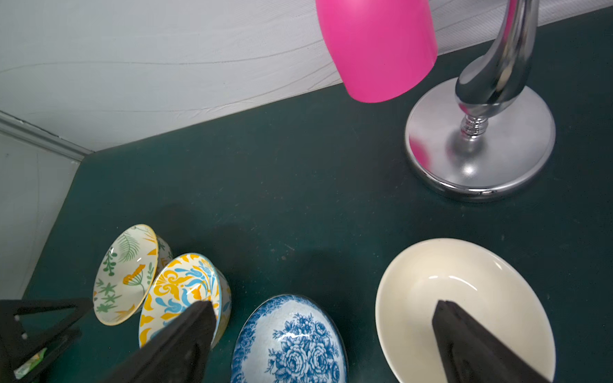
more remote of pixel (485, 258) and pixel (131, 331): pixel (131, 331)
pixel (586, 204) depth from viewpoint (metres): 0.213
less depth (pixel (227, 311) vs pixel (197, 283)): pixel (227, 311)
